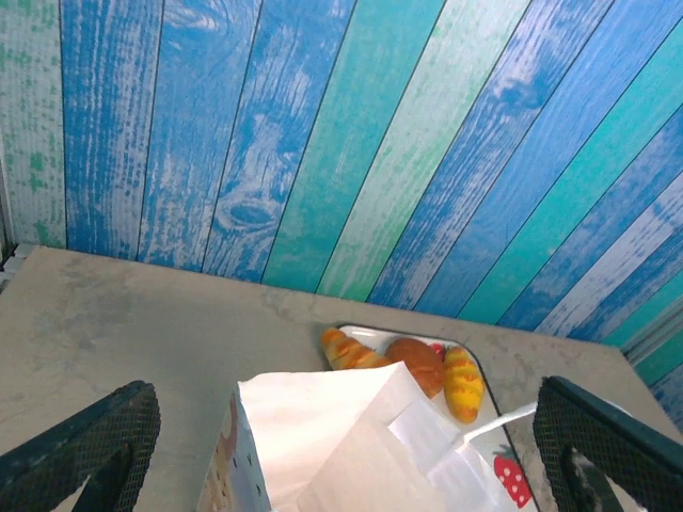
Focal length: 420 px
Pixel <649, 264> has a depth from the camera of 775 mm.
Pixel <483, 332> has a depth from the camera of 781 mm.
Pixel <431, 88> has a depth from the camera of 522 mm.
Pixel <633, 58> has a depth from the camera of 527 mm.
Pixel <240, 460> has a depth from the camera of 219 mm.
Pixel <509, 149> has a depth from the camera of 591 mm.
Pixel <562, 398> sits 83 mm from the camera.
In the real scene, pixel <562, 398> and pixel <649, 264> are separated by 873 mm, point to point.
